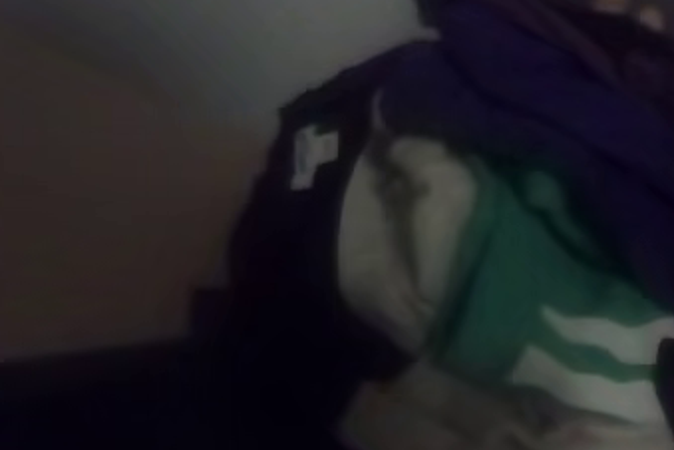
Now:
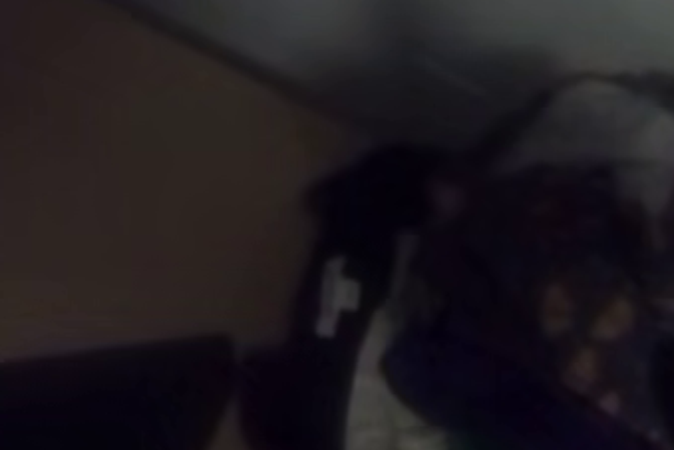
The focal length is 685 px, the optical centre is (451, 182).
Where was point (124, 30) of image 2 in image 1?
[68, 62]
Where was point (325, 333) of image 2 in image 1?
[301, 186]
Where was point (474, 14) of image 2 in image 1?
hidden
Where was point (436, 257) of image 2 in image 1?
out of view
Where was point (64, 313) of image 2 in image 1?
out of view
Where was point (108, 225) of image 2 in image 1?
[47, 176]
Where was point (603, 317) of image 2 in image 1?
out of view
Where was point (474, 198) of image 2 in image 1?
out of view
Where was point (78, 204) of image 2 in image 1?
[16, 155]
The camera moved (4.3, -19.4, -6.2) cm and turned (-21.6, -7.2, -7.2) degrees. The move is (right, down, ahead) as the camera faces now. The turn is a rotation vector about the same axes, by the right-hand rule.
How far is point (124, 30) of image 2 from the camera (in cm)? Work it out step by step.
Same point in image 1: (68, 62)
Lens distortion: too large to triangulate
Depth ~ 52.5 cm
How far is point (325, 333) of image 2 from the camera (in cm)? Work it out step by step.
Same point in image 1: (301, 186)
Lens distortion: small
Corrected for the turn = (301, 186) rotated by (21.6, 7.2, 7.2) degrees = (400, -97)
Shift in y = -97 - 333 = -430 px
Pixels from centre = -97 - 182 = -279 px
Depth = (focal length * move down - pixels from centre * move ahead) / shift = (685 * (-19.4) - (-279) * (-6.2)) / (-430) = (-13289 - 1729.8) / (-430) = -15018.8 / (-430) = 34.9 cm
